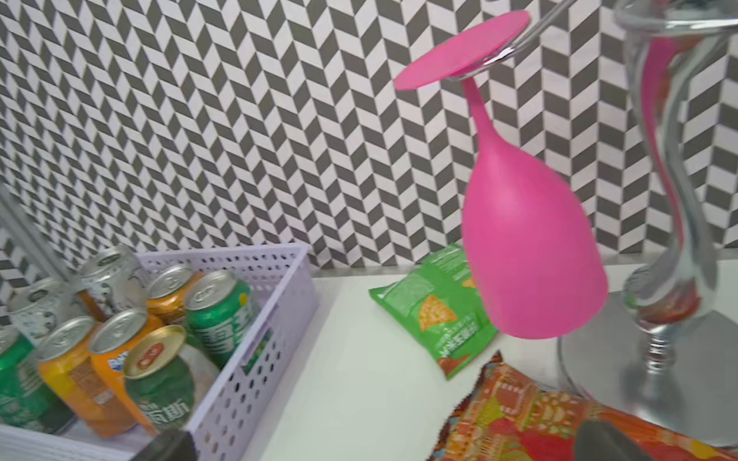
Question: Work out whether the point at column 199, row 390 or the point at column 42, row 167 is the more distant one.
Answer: The point at column 42, row 167.

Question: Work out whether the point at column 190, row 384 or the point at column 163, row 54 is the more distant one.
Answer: The point at column 163, row 54.

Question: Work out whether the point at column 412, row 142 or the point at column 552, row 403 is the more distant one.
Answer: The point at column 412, row 142.

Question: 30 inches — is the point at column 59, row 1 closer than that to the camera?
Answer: Yes.

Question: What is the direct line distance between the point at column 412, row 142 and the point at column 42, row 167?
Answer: About 23.4 inches.

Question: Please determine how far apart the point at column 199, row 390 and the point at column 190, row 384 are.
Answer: About 0.5 inches.

